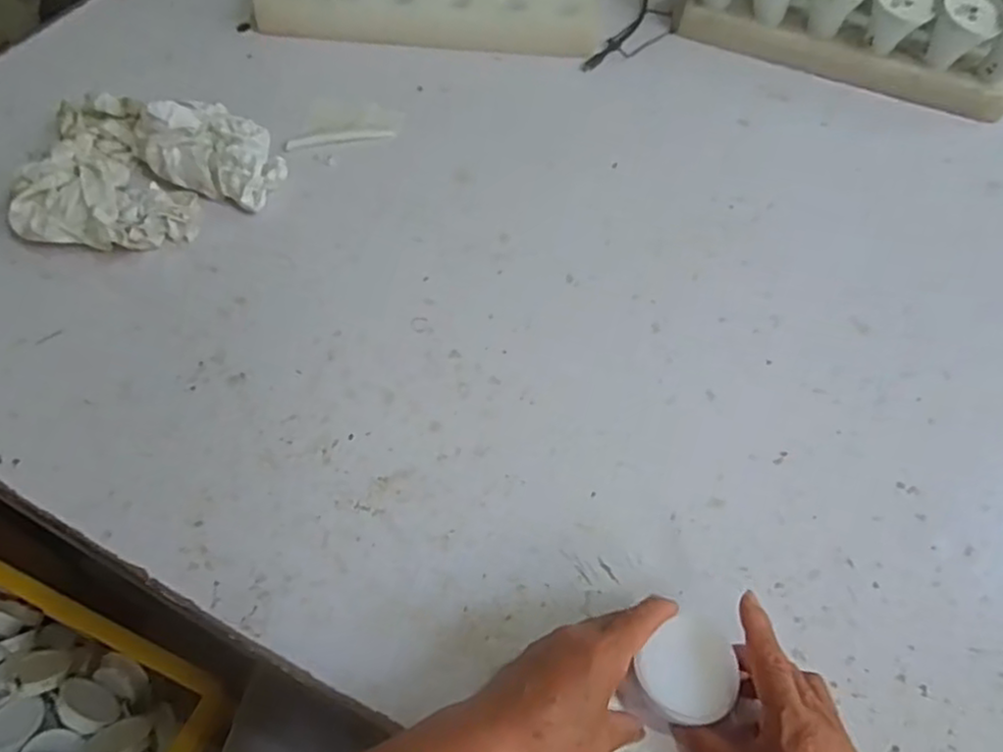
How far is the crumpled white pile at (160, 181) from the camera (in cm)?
62.6
